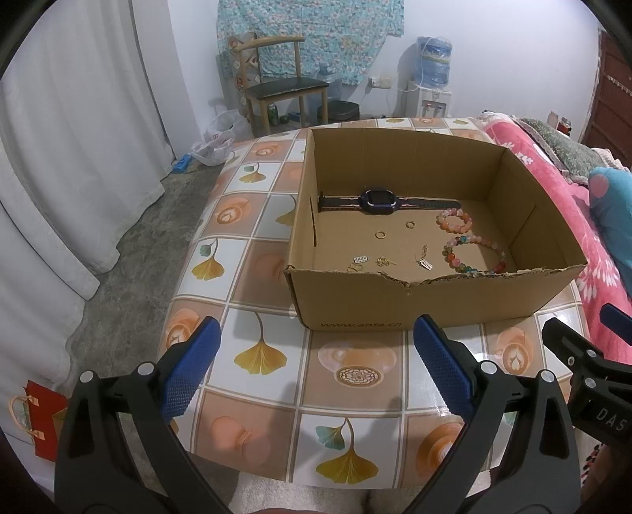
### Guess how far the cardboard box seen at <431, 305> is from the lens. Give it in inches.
around 7.0 in

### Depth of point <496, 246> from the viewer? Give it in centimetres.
around 28.3 cm

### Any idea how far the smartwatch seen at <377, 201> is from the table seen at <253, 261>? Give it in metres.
around 0.189 m

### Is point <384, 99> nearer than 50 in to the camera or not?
nope

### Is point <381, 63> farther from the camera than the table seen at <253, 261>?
yep

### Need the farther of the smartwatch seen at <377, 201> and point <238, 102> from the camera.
point <238, 102>

